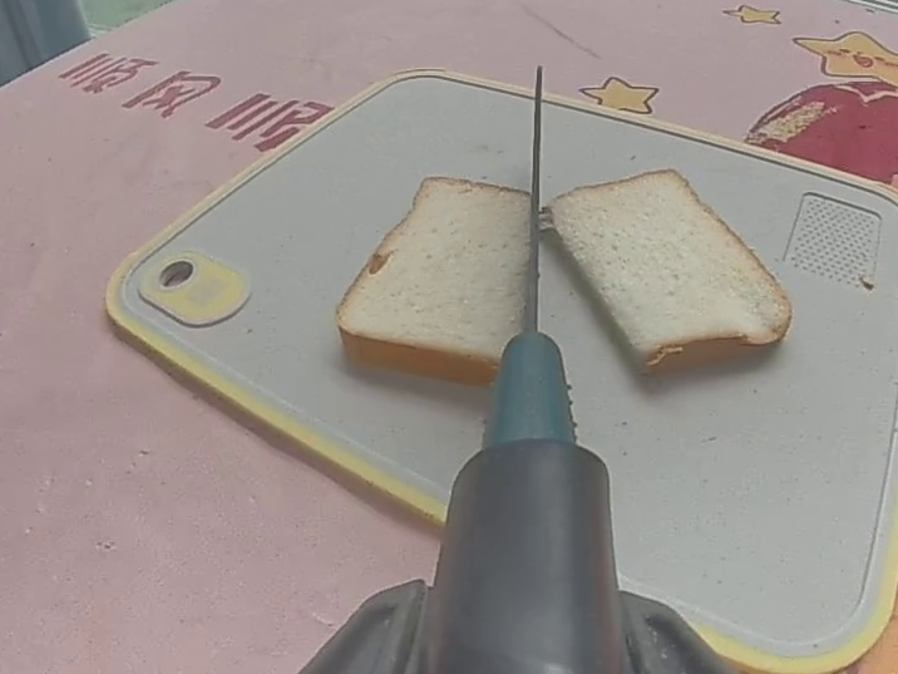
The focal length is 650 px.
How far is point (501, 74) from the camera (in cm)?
32.8
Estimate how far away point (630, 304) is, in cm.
18.3
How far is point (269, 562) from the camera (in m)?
0.14
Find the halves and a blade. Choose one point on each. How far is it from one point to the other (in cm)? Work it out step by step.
Halves: pixel (442, 276), depth ~ 19.2 cm
Blade: pixel (534, 205), depth ~ 21.1 cm
Gap in the image plane ~ 3.6 cm
Depth gap = 21.1 - 19.2 = 1.9 cm
Total distance = sqrt(gap in the image plane**2 + depth gap**2) = sqrt(3.6**2 + 1.9**2) = 4.1 cm
